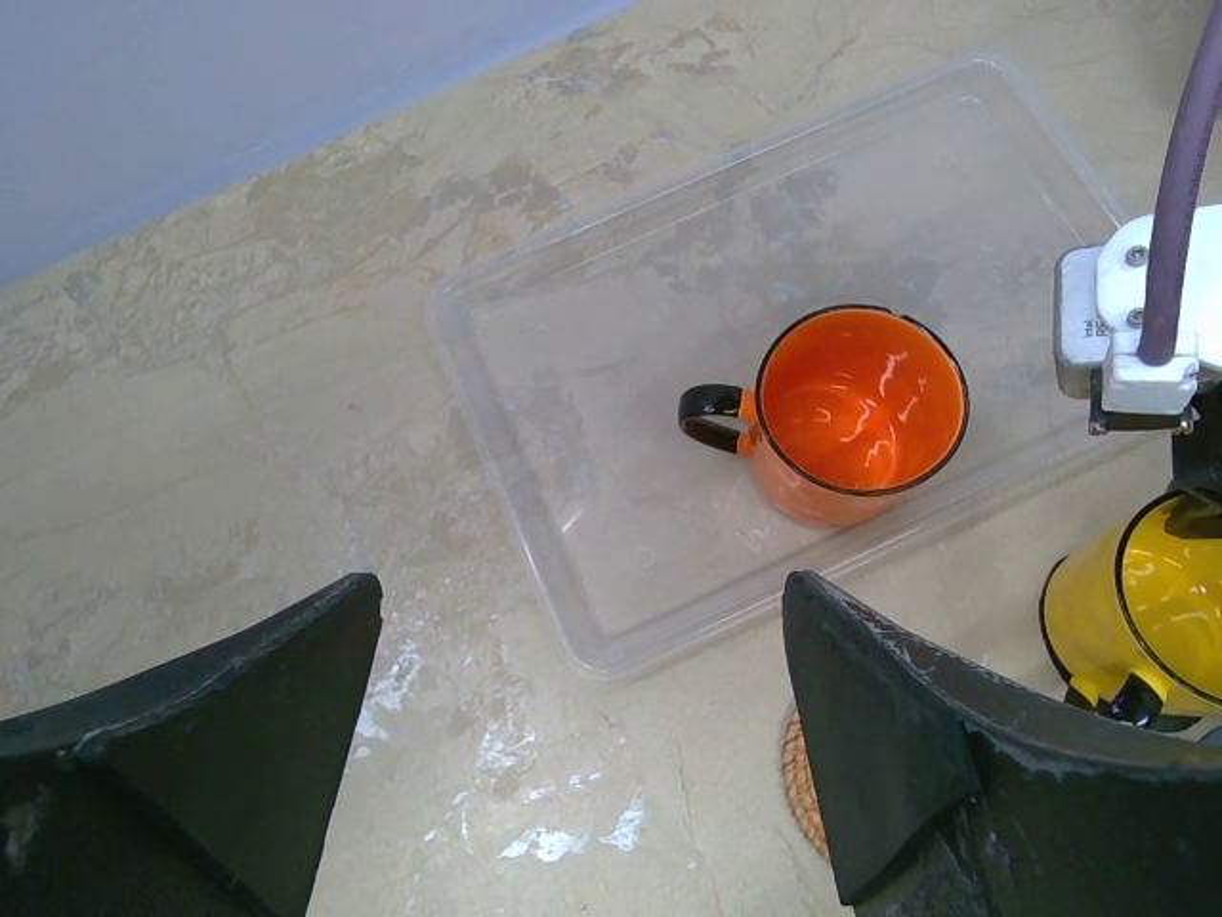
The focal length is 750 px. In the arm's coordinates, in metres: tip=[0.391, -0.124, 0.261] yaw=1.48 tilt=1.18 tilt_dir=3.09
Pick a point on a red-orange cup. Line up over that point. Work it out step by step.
Red-orange cup: pixel (854, 411)
Spot straight below the gripper: (641, 675)
Offset right in the picture ≈ 0.116 m
Offset up in the picture ≈ 0.132 m
Picture right, in the arm's axes = (cos(yaw), sin(yaw)) = (cos(1.48), sin(1.48)) = (0.091, 0.996)
Picture up, in the arm's axes = (-sin(yaw), cos(yaw)) = (-0.996, 0.091)
Move = offset right · picture right + offset up · picture up = 0.116 · (0.091, 0.996) + 0.132 · (-0.996, 0.091) = (-0.121, 0.128) m
Goal = tip + move = (0.391, -0.124) + (-0.121, 0.128) = (0.270, 0.004) m
Length of the move = √((-0.121)² + 0.128²) = 0.176 m
Lined up before moving (within 0.02 m)? 0.176 ≥ 0.02, so no
